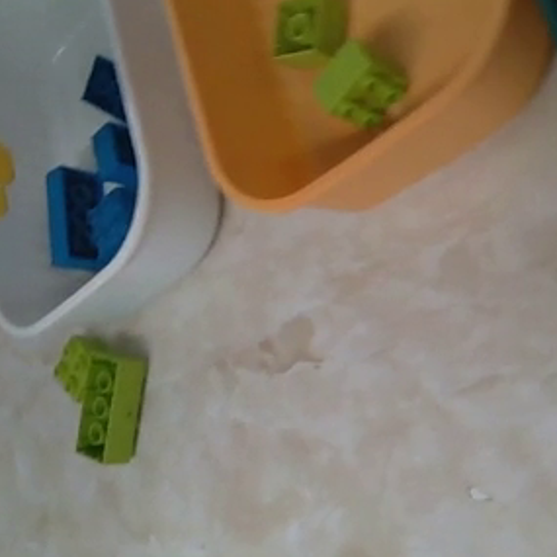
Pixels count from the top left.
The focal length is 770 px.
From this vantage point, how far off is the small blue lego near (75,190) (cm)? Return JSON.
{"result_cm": 49.5}
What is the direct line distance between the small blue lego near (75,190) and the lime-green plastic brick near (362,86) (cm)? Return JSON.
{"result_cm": 23.6}
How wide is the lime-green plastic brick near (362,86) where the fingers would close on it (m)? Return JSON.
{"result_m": 0.035}
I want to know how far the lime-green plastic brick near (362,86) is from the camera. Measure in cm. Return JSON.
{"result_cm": 35.0}
